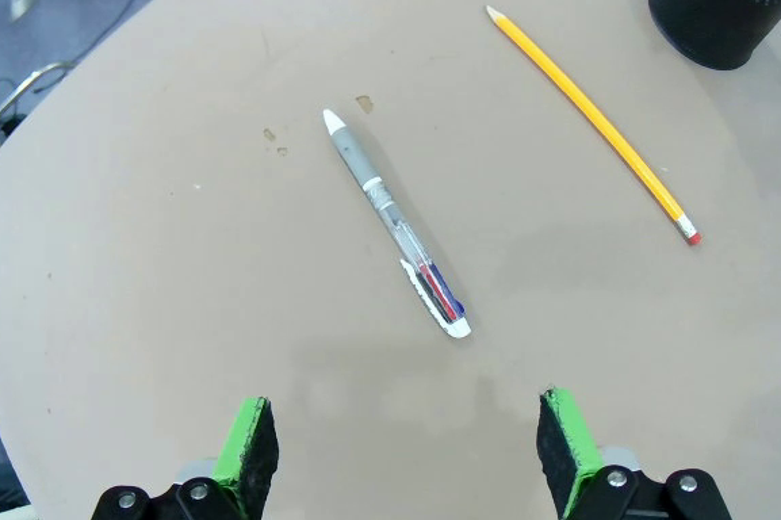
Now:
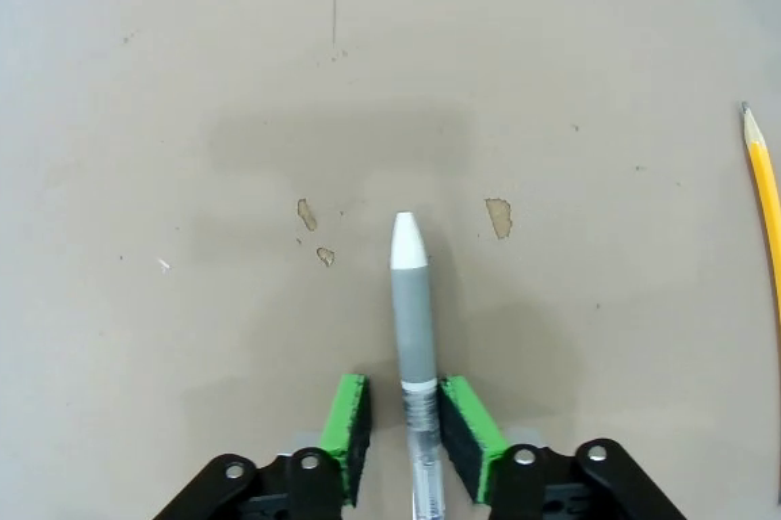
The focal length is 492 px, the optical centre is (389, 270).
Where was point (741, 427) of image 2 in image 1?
[589, 178]
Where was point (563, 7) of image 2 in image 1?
[372, 5]
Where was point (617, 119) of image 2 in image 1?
[413, 40]
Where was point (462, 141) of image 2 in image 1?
[337, 77]
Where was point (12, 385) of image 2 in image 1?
[90, 321]
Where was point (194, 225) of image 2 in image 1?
[212, 161]
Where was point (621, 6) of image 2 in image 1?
out of view
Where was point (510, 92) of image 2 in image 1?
[355, 49]
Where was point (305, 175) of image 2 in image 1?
[265, 117]
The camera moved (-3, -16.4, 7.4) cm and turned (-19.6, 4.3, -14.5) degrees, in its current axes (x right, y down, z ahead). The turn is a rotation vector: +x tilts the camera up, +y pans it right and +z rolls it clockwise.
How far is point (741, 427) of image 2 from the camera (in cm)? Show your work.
In image 1: (589, 178)
Lens distortion: too large to triangulate
Depth ≈ 15.0 cm
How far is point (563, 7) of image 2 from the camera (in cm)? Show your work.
In image 1: (372, 5)
Lens distortion: too large to triangulate
Depth ≈ 12.9 cm
